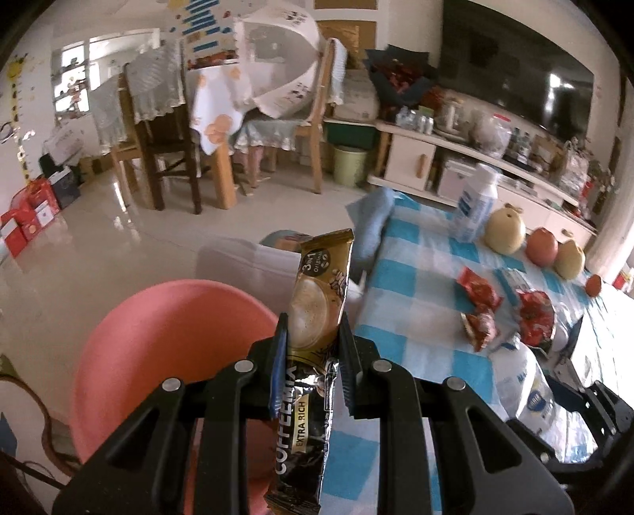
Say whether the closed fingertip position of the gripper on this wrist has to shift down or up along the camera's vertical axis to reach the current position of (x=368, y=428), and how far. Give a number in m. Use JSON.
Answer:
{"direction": "down", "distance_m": 0.106}

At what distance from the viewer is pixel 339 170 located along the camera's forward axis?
4.780ft

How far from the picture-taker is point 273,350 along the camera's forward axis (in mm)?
88

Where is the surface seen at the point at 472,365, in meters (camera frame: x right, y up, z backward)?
(0.169, -0.113, -0.199)

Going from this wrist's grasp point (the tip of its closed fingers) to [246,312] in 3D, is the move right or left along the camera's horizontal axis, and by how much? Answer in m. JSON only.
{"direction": "left", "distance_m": 0.056}

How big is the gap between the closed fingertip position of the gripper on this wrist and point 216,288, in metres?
0.112

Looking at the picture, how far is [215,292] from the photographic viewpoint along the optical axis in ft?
0.669

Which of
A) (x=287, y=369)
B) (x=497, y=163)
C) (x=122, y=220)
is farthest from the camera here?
(x=122, y=220)

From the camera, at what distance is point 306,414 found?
0.283 ft

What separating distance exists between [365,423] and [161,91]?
1.238m

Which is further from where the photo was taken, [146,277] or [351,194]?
[351,194]

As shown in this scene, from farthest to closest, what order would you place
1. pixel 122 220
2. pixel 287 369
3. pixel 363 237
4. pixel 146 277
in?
pixel 122 220 > pixel 146 277 > pixel 363 237 > pixel 287 369

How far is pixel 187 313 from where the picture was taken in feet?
0.711

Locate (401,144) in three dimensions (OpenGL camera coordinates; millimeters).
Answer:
(478, 621, -1164)

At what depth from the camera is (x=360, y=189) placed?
1485 mm

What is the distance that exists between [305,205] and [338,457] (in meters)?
1.257

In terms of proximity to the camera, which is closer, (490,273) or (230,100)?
(490,273)

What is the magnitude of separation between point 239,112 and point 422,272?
3.559ft

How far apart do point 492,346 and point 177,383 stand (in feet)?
0.986

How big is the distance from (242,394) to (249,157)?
1.589 meters

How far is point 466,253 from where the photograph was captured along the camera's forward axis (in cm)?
33.8

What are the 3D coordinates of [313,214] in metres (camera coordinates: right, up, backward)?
(0.000, 0.229, -1.252)

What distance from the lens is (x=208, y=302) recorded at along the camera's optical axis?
0.210 m

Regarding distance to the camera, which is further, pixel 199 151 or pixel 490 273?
pixel 199 151

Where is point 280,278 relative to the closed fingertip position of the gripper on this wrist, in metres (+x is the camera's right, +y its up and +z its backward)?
(-0.039, 0.011, -0.160)

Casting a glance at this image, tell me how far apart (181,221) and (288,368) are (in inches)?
52.64

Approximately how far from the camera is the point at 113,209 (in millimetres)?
1361
